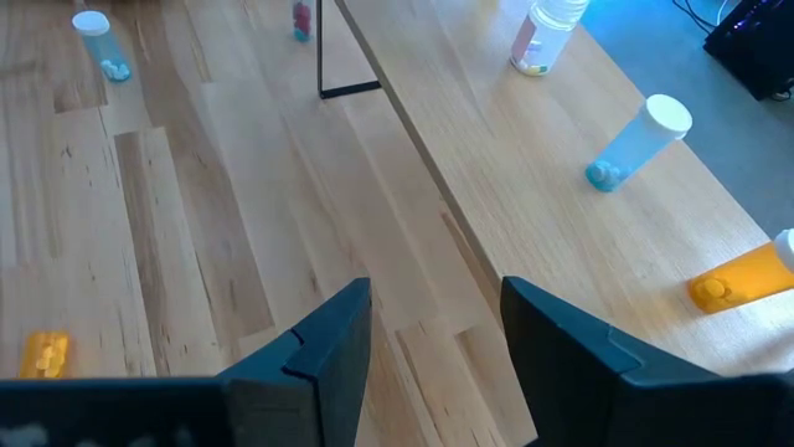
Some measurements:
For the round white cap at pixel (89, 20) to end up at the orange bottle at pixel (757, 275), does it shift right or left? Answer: right
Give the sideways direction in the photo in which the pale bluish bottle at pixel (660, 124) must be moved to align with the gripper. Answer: left
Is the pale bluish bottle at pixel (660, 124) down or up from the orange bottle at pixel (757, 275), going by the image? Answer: up
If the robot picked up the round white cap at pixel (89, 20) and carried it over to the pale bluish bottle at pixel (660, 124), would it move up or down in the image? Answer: down
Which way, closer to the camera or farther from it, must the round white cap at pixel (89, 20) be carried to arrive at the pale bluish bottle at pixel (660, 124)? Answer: closer
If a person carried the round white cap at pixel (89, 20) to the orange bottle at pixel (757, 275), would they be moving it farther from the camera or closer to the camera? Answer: closer
